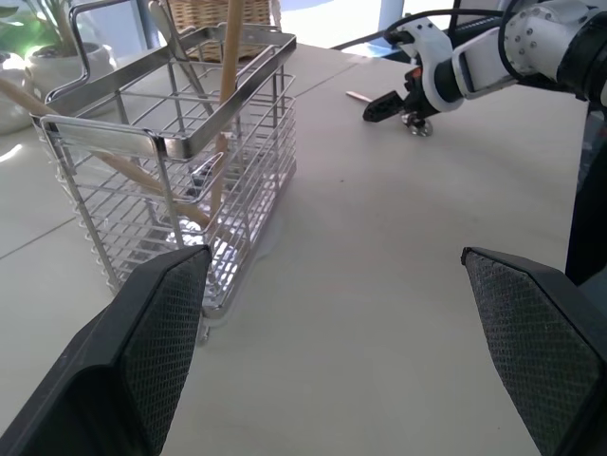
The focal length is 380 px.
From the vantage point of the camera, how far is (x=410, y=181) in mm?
393

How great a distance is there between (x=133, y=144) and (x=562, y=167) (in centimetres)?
45.6

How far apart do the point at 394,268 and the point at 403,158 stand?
0.180 m

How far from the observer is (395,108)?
477 mm

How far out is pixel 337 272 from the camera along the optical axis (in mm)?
294

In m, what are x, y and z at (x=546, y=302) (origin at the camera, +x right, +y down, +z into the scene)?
(0.045, 0.013, 0.068)

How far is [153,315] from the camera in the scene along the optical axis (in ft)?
0.218

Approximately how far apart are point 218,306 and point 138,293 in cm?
19.6

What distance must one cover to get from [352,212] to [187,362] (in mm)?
282

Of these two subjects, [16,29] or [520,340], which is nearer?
[520,340]

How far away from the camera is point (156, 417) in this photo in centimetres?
6.8

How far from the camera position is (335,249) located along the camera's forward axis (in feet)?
1.033

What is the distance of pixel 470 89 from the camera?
15.33 inches

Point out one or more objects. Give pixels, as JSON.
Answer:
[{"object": "basket", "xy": [179, 172]}]

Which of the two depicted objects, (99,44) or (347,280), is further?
(99,44)

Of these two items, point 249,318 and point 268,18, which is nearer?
point 249,318

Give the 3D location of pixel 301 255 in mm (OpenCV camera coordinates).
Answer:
(-1, 21, 309)

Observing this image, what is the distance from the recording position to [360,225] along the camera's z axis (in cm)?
33.8
